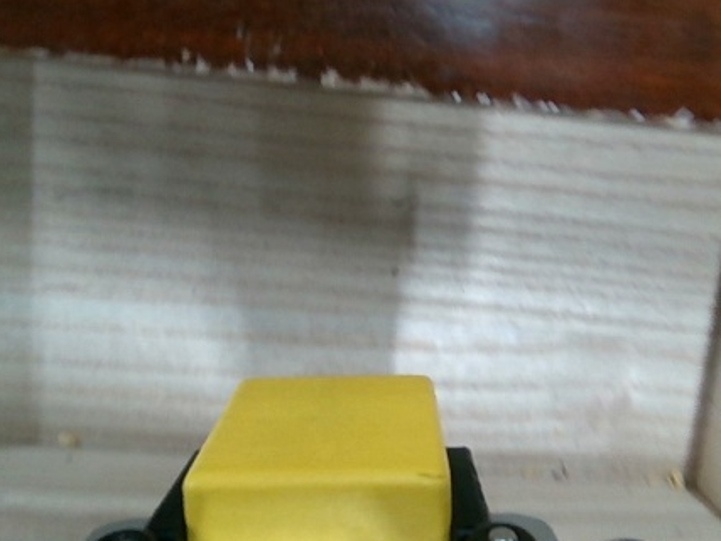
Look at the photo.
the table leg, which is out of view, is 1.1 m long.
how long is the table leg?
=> the table leg is 1.1 m long.
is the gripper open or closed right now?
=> it looks closed around a yellow block.
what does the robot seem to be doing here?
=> it looks like it's moving a yellow block into or out of a drawer or box.
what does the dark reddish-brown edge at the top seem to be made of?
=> varnished wood
Along the viewing direction, how far away is the spot at pixel column 124, row 386?
=> ~8.6 inches
State how much farther from the camera the spot at pixel column 36, row 335 is than the yellow block seen at column 316, row 509.
=> ~3.6 inches
For this image, determine the depth of the spot at pixel column 299, row 300.
=> ~8.4 inches
